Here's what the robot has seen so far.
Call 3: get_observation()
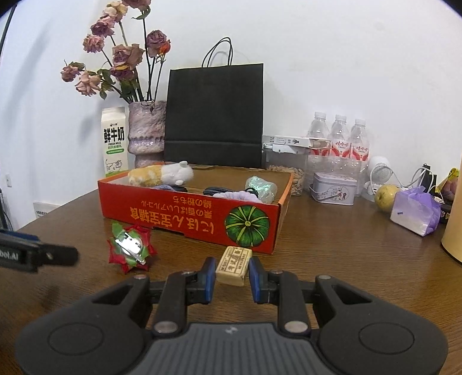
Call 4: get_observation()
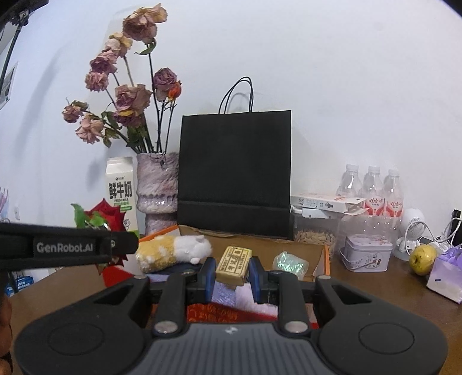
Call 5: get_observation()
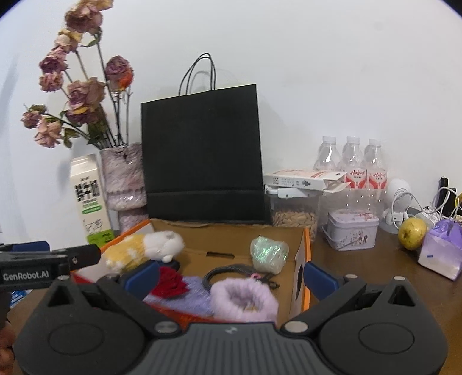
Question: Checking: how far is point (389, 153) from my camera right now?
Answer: Around 468 mm.

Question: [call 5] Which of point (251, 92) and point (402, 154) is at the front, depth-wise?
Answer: Point (251, 92).

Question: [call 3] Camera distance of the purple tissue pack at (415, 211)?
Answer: Around 339 mm.

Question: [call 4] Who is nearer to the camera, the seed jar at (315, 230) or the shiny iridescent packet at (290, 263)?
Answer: The shiny iridescent packet.

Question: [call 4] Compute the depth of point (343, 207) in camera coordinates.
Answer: Around 389 mm.

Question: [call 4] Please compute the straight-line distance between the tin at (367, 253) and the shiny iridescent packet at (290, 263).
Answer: Around 196 mm.

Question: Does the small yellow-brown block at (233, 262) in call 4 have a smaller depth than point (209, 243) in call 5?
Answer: Yes.

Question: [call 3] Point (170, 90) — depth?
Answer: Around 535 mm.

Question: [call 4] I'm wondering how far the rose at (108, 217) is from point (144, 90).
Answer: Around 356 mm.

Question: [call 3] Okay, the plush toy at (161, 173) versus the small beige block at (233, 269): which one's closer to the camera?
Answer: The small beige block.

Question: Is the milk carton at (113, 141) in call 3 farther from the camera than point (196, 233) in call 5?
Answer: Yes.

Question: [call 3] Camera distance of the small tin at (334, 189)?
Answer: Around 491 mm.

